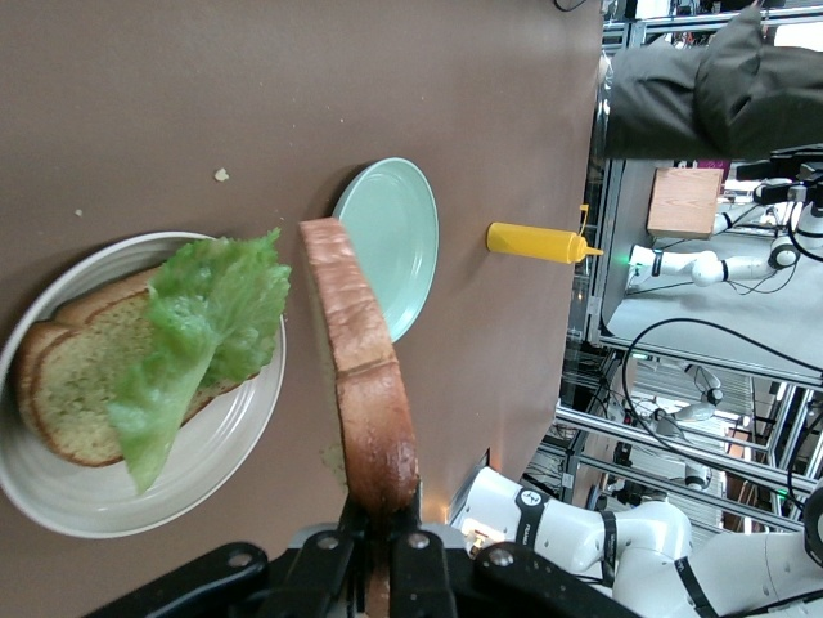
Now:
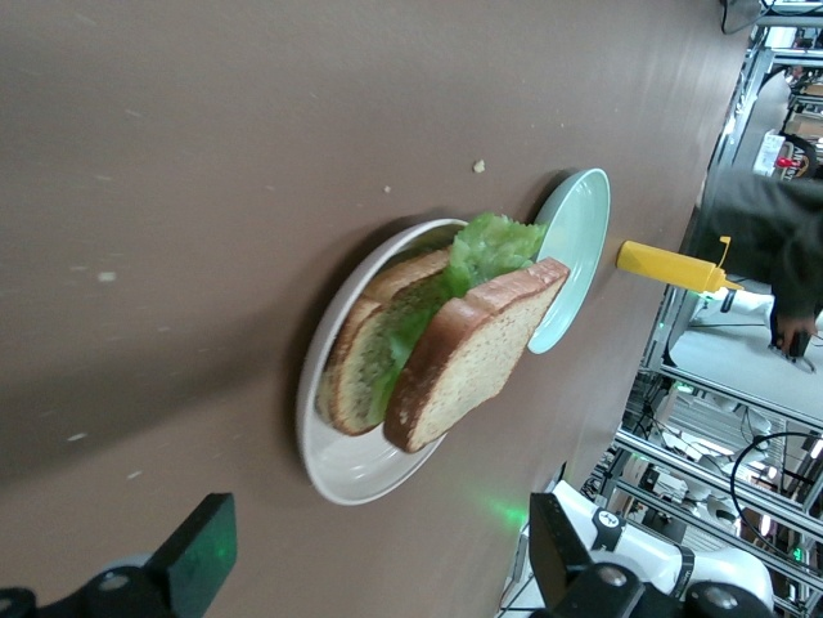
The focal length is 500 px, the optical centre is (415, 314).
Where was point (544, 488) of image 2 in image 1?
[467, 476]
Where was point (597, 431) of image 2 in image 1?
[527, 412]
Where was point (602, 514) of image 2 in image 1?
[525, 494]
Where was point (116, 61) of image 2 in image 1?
out of view
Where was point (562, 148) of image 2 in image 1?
[352, 143]
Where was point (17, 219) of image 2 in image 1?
out of view
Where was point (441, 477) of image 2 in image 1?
[292, 488]
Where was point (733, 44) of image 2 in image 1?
[579, 20]
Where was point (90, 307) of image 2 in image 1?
out of view
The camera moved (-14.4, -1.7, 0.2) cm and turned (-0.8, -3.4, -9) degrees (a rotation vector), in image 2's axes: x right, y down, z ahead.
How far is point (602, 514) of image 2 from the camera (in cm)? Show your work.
Same point in image 1: (525, 494)
Lens distortion: small
Without the rotation = (525, 494) rotated by (0.8, 3.4, 9) degrees = (526, 506)
Shift in x = 526 - 602 = -76 px
Pixels from centre = 526 - 415 = 111 px
Depth = (focal length * move right - pixels from centre * move ahead) / shift = (500 * (-14.4) - 111 * 0.2) / (-76) = (-7200 - 22.2) / (-76) = -7222.2 / (-76) = 95.0 cm
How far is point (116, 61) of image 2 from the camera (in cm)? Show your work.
Same point in image 1: out of view, so can't triangulate
Depth by eye: about 15.7 cm
